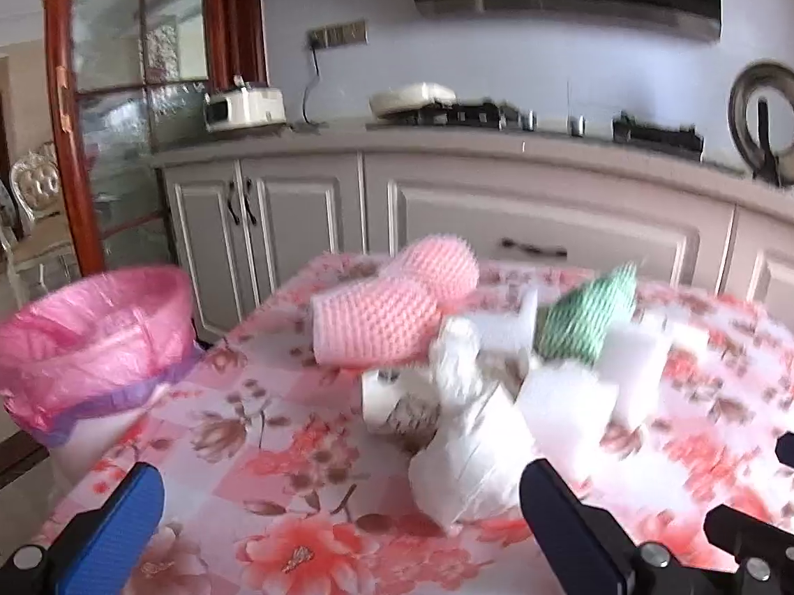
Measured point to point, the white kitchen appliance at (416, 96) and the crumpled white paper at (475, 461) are 1.020 m apart.
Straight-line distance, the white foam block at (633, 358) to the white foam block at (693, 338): 0.198 m.
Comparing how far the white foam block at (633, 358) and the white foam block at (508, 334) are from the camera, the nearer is the white foam block at (633, 358).
